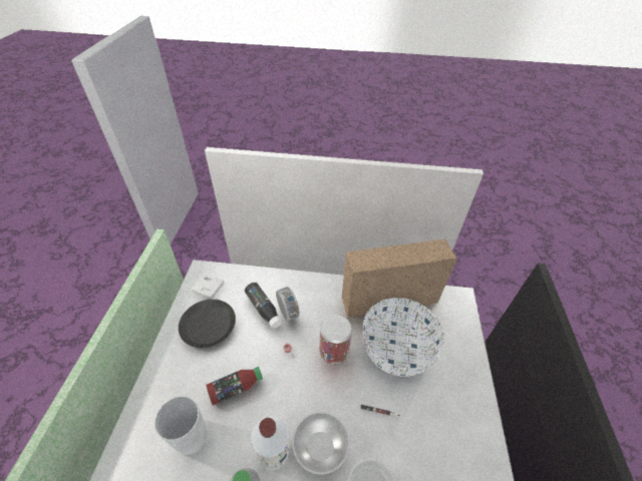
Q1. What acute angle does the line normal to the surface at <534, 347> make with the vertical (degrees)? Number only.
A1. 90

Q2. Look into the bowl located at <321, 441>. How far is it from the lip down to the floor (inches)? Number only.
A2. 1.2

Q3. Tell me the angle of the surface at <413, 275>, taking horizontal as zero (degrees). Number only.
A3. 90

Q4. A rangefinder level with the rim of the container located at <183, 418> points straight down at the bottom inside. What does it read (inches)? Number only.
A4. 4.3

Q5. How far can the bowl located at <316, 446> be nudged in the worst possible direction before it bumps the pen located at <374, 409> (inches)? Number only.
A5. 2.5

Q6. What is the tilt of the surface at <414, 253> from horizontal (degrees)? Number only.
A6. 0

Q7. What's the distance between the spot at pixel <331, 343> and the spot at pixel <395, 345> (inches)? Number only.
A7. 7.9

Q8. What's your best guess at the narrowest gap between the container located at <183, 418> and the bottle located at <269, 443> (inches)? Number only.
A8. 4.2

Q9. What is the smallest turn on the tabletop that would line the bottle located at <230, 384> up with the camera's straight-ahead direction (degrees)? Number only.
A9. 63

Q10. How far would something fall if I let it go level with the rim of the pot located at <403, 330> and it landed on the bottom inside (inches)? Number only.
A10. 3.0

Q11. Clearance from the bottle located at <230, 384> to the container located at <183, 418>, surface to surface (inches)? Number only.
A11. 1.2

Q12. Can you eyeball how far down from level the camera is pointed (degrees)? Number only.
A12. 46

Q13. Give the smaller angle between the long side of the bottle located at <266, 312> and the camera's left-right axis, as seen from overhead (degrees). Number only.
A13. 55

